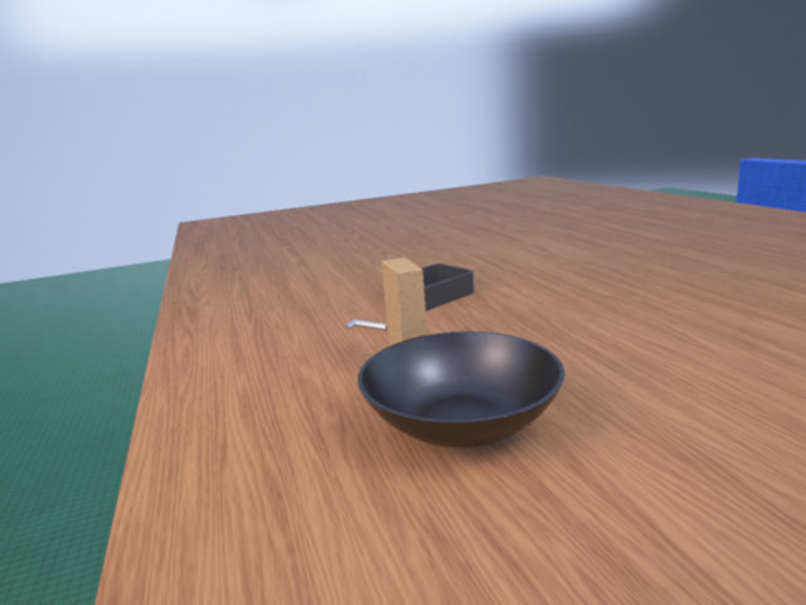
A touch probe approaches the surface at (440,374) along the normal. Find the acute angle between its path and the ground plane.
47°
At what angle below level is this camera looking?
19°
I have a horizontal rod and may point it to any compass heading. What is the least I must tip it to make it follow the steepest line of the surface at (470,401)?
1°
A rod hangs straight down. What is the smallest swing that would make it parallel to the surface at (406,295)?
1°
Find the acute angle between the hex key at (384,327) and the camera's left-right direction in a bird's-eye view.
31°
